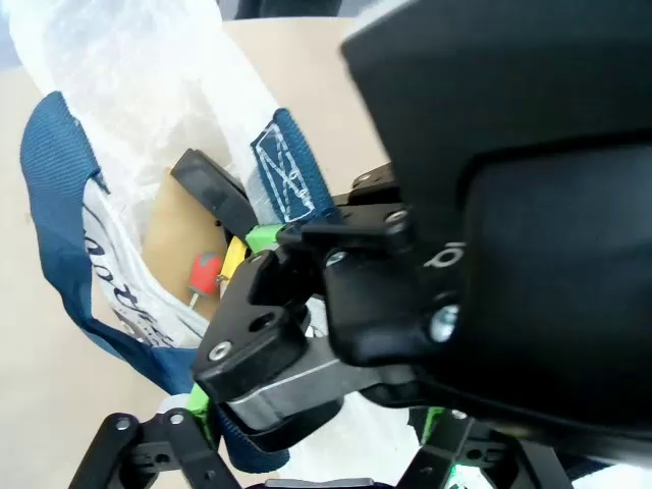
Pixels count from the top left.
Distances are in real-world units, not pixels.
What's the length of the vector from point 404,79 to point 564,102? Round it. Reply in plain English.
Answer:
roughly 0.02 meters
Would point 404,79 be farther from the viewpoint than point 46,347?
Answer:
nope
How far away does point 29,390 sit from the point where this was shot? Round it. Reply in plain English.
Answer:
0.31 meters or so.
